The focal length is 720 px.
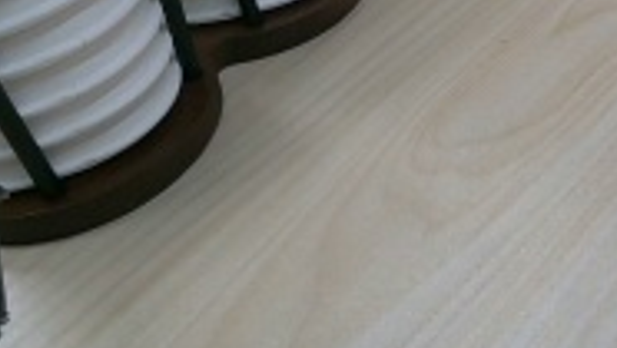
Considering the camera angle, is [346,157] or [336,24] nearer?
[346,157]

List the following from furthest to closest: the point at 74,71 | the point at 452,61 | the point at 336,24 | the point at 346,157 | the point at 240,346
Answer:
the point at 336,24 > the point at 452,61 > the point at 346,157 > the point at 74,71 > the point at 240,346

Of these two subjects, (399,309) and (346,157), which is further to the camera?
(346,157)

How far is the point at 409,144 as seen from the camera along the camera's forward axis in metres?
0.22

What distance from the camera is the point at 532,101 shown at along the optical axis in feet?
0.73

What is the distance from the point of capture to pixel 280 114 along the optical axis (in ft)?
0.79

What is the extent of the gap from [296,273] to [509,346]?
5.5cm

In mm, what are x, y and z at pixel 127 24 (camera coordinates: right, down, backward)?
(-53, -44, -206)

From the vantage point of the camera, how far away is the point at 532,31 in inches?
9.95

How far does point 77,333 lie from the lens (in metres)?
0.18

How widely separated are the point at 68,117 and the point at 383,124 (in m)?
0.10

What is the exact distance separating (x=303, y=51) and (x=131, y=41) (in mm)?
79

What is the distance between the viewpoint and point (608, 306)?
164 mm

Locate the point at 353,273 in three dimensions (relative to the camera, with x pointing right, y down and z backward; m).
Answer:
(0.011, 0.025, -0.184)

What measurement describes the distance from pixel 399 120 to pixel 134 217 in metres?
0.09

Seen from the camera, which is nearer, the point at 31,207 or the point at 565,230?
the point at 565,230

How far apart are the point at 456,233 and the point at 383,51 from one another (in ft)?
0.31

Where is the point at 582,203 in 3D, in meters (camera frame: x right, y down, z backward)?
(0.071, 0.007, -0.188)

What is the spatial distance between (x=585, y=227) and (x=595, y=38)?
0.09 m

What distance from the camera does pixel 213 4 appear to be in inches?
10.44

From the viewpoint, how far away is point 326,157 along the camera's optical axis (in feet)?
0.72

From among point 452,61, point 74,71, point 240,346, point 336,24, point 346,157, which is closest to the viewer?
point 240,346

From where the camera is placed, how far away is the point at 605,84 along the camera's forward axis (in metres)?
0.22
